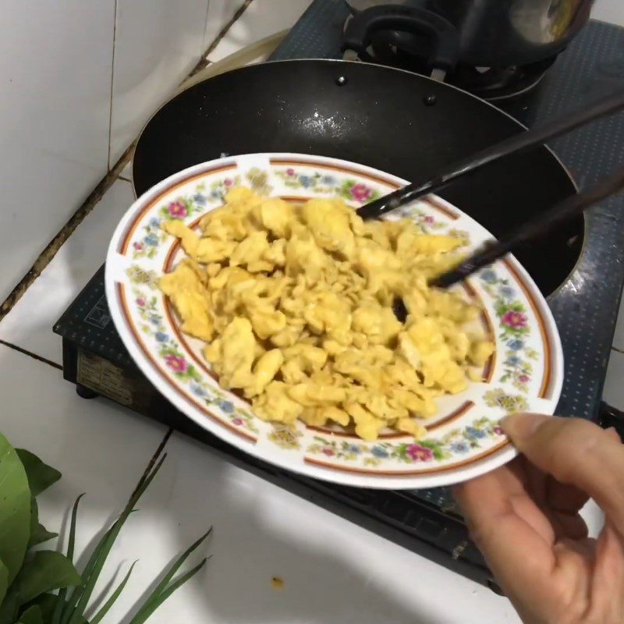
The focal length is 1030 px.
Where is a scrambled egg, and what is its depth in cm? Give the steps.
Pixel: (324, 312)
Edge pixels: (164, 228), (476, 373)
Span in pixels = sqrt((476 - 164)**2 + (373 - 228)**2) = 344 px
Physical span ~ 16.8 cm
Distance = focal length * physical span / span in pixels = 1030 * 16.8 / 344 = 50.3 cm
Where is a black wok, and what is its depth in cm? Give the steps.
Pixel: (370, 138)
Edge pixels: (170, 101), (572, 188)
Span in pixels = sqrt((572 - 170)**2 + (188 - 101)**2) = 411 px
Physical span ~ 26.5 cm
Distance = focal length * physical span / span in pixels = 1030 * 26.5 / 411 = 66.4 cm
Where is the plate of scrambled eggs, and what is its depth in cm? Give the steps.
Pixel: (327, 322)
Edge pixels: (112, 238), (552, 409)
Span in pixels = sqrt((552 - 112)**2 + (409 - 238)**2) = 472 px
Physical span ~ 23.1 cm
Distance = focal length * physical span / span in pixels = 1030 * 23.1 / 472 = 50.4 cm
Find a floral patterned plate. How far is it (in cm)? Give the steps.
Pixel: (327, 447)
Edge pixels: (109, 247), (549, 413)
Span in pixels = sqrt((549 - 109)**2 + (413 - 247)**2) = 470 px
Physical span ~ 22.7 cm
Distance = focal length * physical span / span in pixels = 1030 * 22.7 / 470 = 49.7 cm
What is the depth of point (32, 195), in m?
0.666
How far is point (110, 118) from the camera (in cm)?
72.4
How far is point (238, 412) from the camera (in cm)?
47.1
